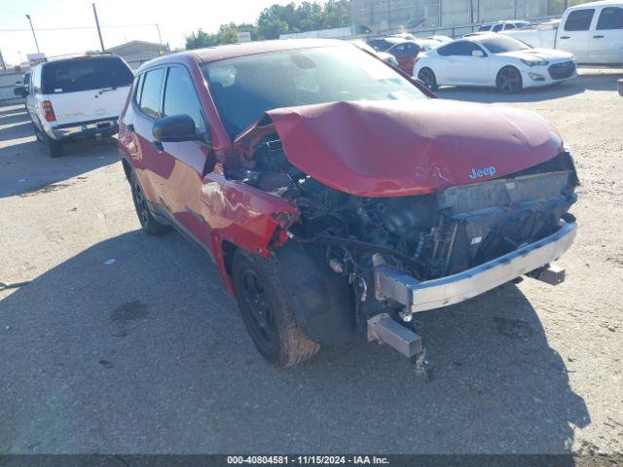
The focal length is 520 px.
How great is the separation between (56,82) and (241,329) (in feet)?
32.7

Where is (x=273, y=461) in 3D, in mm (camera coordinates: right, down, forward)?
(-195, 1157, 2635)

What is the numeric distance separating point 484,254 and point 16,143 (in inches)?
657

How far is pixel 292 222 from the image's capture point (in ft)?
9.11

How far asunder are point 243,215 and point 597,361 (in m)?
2.28

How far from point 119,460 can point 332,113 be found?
2.21 metres

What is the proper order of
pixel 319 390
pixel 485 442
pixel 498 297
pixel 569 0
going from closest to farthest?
pixel 485 442 → pixel 319 390 → pixel 498 297 → pixel 569 0

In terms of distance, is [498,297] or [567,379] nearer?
[567,379]

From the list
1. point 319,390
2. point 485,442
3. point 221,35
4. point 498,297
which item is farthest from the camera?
point 221,35

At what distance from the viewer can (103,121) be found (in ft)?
37.7

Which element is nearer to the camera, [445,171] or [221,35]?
[445,171]

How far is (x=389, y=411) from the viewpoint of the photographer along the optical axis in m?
2.89

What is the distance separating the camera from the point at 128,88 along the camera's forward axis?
38.1 ft

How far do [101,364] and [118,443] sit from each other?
903 millimetres

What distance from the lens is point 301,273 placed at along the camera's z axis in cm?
280

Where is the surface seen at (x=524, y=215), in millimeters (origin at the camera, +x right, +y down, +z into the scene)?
(1214, -103, 2967)

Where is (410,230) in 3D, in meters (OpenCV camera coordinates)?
(0.54, -0.02, 2.86)

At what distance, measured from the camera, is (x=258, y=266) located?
9.98ft

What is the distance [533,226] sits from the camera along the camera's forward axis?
305cm

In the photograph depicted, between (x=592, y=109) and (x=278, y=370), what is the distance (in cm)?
1011

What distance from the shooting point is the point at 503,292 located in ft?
13.0

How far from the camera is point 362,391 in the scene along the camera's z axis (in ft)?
10.1

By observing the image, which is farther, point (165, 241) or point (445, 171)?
point (165, 241)
